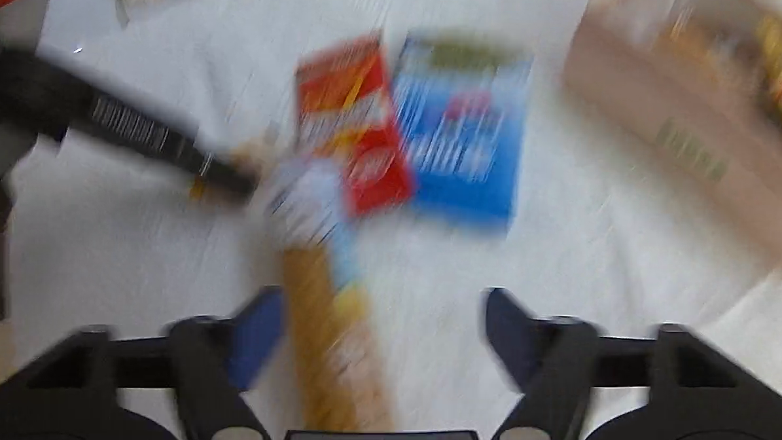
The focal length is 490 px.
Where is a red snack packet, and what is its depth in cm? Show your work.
Location: (347, 115)
Edge pixels: (299, 140), (394, 118)
Span in pixels = √((394 − 299)² + (140 − 118)²) = 98 px
True span ≈ 5.8 cm
Distance from the camera = focal length × true span / span in pixels = 490 × 5.8 / 98 = 29.0 cm
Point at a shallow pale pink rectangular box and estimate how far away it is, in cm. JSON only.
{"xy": [714, 133], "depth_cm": 22.4}
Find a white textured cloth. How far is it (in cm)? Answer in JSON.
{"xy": [616, 242], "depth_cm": 25.4}
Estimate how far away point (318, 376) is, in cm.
19.2
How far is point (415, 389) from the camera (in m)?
0.21
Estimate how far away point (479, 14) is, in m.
0.38
